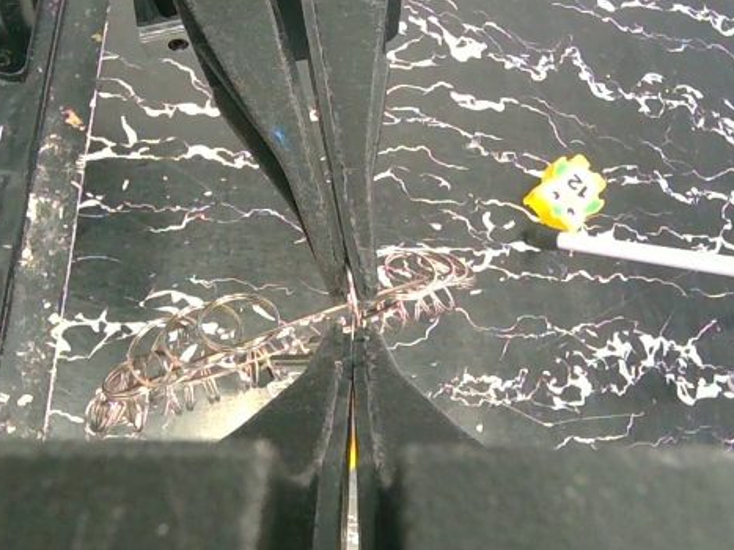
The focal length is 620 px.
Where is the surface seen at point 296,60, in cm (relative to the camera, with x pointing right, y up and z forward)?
(-1.7, 5.2, 14.7)

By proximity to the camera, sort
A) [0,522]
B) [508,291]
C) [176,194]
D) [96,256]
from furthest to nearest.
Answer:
[508,291], [176,194], [96,256], [0,522]

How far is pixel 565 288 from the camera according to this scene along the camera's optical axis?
516 mm

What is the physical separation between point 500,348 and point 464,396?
0.050m

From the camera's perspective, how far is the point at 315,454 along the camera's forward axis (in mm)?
74

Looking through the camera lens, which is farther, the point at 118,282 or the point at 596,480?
the point at 118,282

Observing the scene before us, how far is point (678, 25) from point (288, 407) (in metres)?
0.721

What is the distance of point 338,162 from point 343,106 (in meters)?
0.013

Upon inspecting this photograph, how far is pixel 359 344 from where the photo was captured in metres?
0.128

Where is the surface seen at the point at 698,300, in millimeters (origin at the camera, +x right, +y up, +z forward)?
(305, -24, 568)

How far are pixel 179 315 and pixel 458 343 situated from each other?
0.203m

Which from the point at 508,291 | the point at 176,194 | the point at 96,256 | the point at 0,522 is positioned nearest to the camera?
the point at 0,522

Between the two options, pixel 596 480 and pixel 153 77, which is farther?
pixel 153 77

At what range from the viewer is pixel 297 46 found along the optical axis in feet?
0.466

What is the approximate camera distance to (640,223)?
56.4 cm

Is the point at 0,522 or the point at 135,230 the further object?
the point at 135,230

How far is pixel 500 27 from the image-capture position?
562 millimetres

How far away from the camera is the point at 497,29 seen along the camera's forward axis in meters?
0.559

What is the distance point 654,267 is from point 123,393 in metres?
0.454

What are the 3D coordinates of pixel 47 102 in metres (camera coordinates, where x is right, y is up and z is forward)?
(-0.216, 0.116, 0.408)

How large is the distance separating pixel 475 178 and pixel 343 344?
15.90 inches

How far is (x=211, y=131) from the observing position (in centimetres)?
43.6

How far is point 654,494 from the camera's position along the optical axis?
32mm
